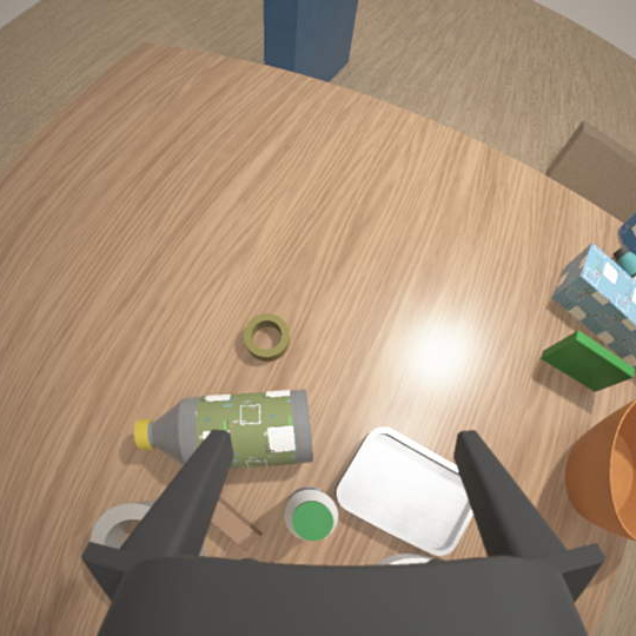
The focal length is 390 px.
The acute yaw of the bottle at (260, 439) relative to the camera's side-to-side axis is 6°.
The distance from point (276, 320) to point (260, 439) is 0.14 m.
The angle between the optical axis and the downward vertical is 22°.
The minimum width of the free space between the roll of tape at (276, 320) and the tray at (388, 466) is 0.12 m.
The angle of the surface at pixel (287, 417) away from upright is 82°.
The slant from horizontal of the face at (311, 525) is 0°.
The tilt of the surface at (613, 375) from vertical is 0°.
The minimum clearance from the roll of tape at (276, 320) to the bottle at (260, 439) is 0.04 m.
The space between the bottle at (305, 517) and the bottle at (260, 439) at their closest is 0.02 m.
